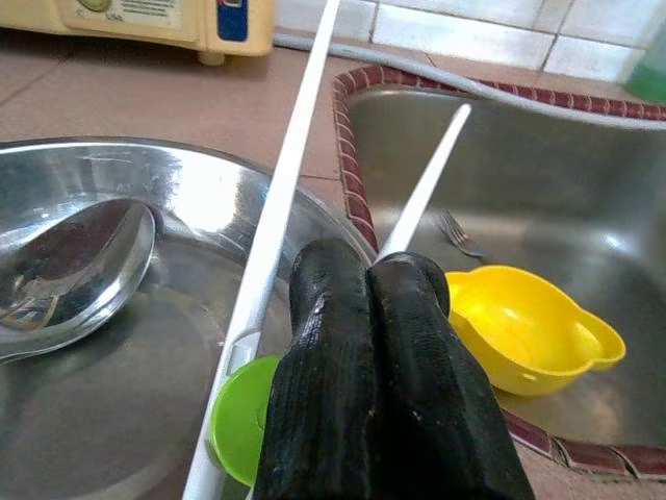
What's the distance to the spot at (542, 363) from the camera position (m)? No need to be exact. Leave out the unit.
0.31
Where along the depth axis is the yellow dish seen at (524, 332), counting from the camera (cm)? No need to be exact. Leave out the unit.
33
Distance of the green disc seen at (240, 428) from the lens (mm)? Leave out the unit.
75
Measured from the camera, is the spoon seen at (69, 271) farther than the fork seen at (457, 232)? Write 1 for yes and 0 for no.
0
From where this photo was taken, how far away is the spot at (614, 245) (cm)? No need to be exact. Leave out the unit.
47
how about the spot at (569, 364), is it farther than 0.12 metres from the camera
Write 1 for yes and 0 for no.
1
